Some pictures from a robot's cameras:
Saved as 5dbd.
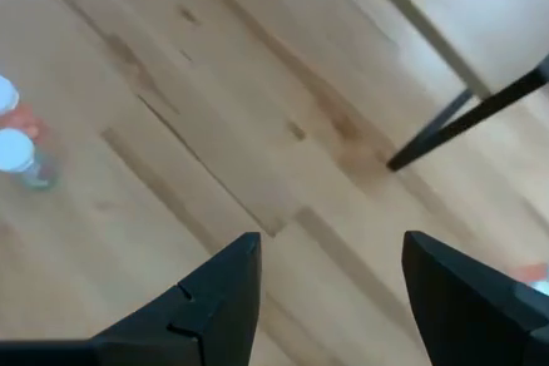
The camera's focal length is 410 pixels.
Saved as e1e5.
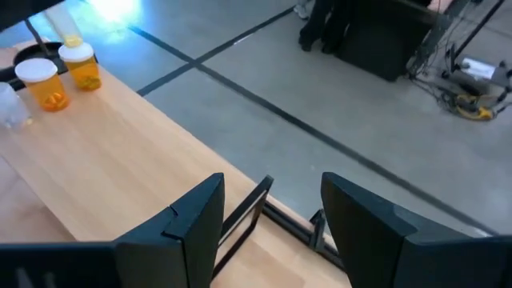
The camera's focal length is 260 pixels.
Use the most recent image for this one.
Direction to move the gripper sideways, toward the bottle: left.
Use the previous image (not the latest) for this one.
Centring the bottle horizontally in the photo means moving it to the right.
